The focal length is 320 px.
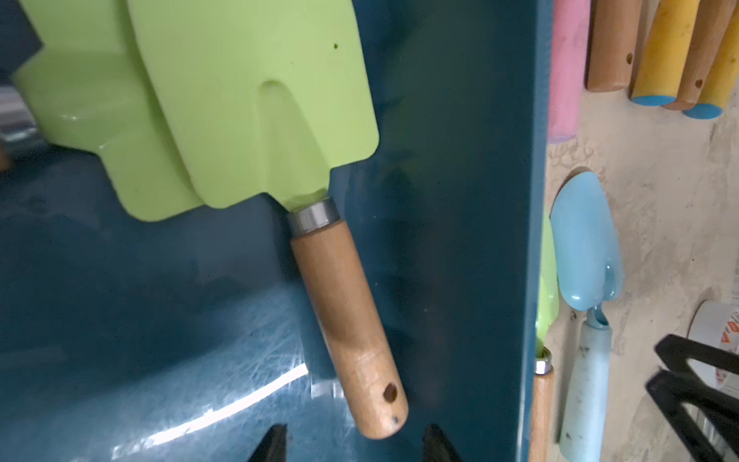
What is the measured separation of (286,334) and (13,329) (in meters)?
0.081

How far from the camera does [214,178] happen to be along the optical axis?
0.323 ft

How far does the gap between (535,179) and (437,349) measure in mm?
70

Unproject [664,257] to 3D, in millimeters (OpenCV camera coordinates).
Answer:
(282, 24, 321)

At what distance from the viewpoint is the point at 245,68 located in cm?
9.6

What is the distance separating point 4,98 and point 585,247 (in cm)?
27.8

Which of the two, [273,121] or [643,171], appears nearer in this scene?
[273,121]

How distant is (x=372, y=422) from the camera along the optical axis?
0.128 meters

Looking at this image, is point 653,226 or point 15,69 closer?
point 15,69

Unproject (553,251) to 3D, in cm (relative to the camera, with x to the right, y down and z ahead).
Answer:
(11.9, 1.2, 21.4)

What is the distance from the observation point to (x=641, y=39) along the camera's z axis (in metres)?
0.233

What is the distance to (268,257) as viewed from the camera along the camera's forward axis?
123mm

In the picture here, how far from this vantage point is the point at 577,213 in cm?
22.4

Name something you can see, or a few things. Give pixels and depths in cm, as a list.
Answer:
- wooden handle [347,326]: 12.3 cm

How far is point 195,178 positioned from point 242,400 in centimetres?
8.4

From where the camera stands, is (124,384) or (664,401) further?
(664,401)

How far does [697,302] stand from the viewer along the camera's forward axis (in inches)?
15.42

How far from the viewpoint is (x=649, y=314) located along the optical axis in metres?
0.325
